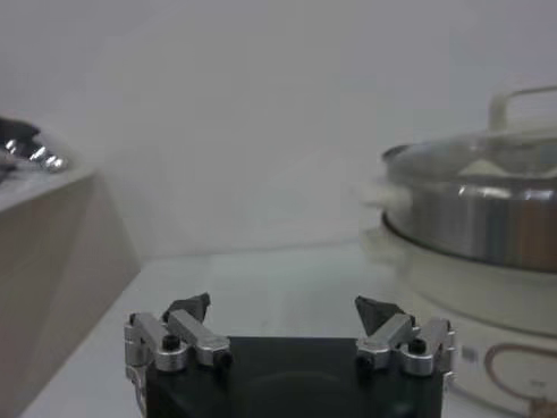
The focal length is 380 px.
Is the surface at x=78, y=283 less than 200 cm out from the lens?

Yes.

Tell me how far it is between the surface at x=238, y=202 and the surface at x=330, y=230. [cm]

19 cm.

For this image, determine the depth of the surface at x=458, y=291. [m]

0.33 m.

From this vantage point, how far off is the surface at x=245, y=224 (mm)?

767 mm.

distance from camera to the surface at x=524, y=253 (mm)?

282 mm.

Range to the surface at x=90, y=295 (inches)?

33 in.

